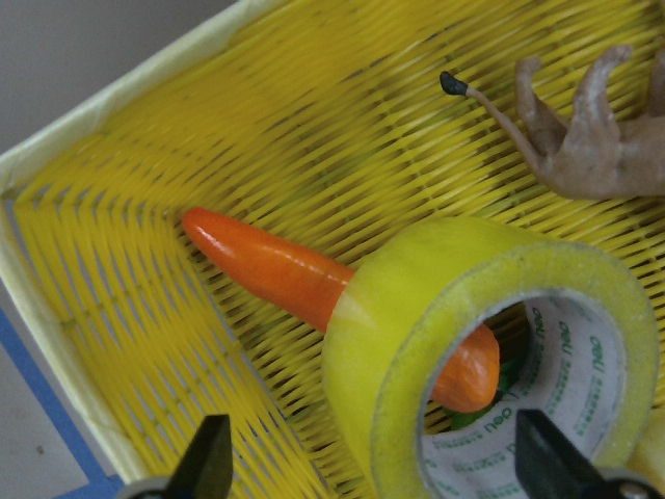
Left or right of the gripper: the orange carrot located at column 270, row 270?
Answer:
left
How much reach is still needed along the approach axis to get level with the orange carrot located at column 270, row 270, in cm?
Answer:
~3.3 centimeters
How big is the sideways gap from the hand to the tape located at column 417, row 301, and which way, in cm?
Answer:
1.3 centimeters to the right
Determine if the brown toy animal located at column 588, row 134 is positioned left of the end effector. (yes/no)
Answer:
no
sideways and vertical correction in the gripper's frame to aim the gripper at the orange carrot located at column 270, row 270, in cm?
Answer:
3.7 centimeters to the left, 4.6 centimeters up
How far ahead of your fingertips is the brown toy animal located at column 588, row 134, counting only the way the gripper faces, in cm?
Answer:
~2.2 centimeters
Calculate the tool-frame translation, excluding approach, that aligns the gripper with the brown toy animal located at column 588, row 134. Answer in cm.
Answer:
7.8 centimeters to the right, 9.7 centimeters up
